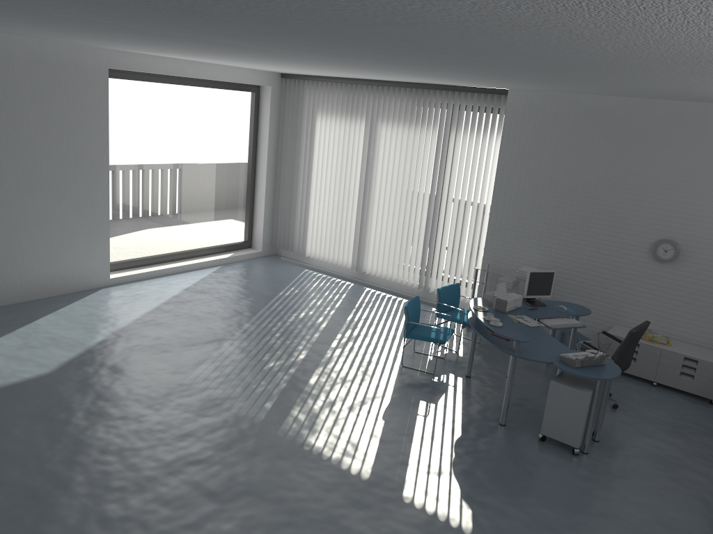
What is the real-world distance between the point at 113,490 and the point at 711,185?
671cm

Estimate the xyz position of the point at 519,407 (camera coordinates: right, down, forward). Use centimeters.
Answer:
(167, 143, 630)

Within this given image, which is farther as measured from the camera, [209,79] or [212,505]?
[209,79]

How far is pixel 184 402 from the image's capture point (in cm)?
573

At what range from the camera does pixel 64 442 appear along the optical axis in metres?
4.93

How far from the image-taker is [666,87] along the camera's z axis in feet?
16.7

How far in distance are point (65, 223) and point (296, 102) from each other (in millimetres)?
4279

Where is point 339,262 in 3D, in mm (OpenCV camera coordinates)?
(-287, -76, 10402)

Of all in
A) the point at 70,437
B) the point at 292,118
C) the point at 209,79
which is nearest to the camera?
the point at 70,437

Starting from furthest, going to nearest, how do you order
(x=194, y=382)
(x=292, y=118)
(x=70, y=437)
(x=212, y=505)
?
1. (x=292, y=118)
2. (x=194, y=382)
3. (x=70, y=437)
4. (x=212, y=505)

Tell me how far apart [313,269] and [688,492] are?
22.2 feet

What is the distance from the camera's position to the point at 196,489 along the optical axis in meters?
4.51

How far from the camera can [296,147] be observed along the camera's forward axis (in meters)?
10.5

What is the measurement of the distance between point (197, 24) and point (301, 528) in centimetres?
335

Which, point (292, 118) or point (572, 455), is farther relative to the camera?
point (292, 118)

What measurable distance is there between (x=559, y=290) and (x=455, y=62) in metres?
4.32

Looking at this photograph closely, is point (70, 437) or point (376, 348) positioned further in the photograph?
point (376, 348)

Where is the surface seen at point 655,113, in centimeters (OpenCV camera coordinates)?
(345, -177, 712)

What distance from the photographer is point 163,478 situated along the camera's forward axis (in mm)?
4607

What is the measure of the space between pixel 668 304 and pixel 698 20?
6046mm

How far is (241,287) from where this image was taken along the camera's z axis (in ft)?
30.4

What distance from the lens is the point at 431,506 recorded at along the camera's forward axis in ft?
15.0

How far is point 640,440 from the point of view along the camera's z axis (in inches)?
231
